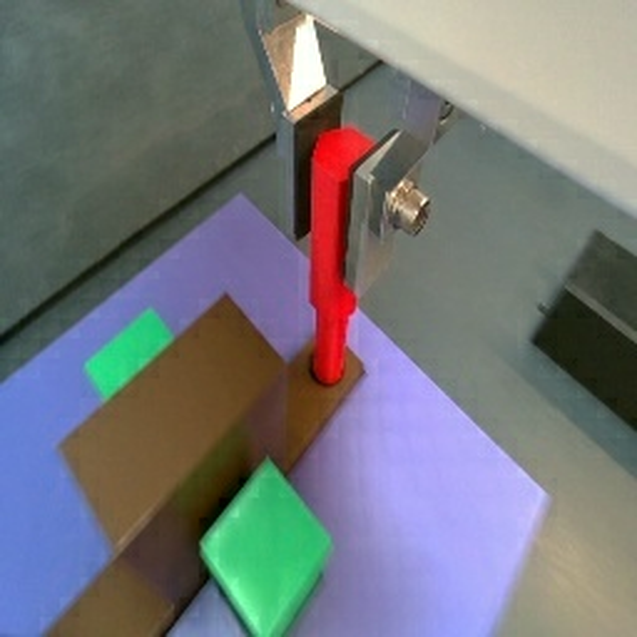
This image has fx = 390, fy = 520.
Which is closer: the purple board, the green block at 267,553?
green block
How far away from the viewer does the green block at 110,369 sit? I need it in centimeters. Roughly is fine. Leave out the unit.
14
